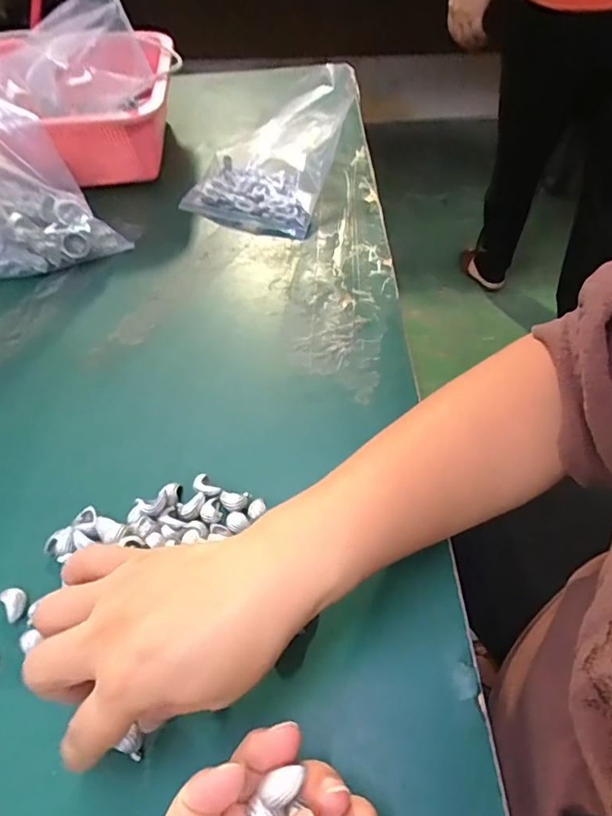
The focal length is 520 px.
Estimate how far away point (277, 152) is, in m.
0.495
